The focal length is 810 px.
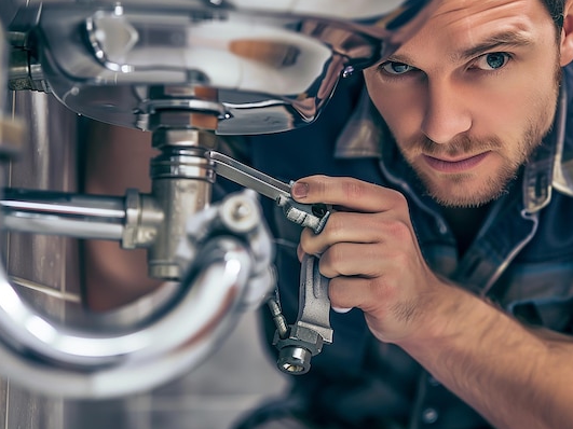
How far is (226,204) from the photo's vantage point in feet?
1.17

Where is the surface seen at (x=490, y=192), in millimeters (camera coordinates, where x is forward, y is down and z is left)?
(768, -21, -193)

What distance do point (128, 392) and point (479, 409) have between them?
0.54 metres

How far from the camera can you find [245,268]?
346mm

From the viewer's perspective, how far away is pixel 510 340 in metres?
0.76

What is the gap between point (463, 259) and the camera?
2.80ft

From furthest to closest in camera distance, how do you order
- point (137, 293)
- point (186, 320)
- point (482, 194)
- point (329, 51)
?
point (137, 293), point (482, 194), point (329, 51), point (186, 320)

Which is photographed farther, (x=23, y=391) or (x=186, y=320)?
(x=23, y=391)

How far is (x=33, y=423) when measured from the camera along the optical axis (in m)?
0.65

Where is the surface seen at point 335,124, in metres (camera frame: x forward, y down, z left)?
(0.88, -0.10, -0.05)

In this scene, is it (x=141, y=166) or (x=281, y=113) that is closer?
(x=281, y=113)

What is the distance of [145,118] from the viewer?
1.41 ft

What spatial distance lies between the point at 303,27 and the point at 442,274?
0.53m

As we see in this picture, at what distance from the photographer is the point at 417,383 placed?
0.97 meters

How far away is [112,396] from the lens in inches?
13.0

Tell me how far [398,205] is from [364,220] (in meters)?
0.05

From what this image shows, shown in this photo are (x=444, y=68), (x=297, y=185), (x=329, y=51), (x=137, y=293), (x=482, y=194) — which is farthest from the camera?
(x=137, y=293)

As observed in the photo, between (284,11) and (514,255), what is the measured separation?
57cm

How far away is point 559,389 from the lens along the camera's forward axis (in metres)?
0.77

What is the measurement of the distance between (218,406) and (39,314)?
1112 millimetres

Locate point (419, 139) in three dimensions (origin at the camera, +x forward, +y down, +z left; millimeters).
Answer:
(712, -66, -116)

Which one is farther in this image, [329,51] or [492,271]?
[492,271]

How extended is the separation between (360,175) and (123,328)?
21.3 inches
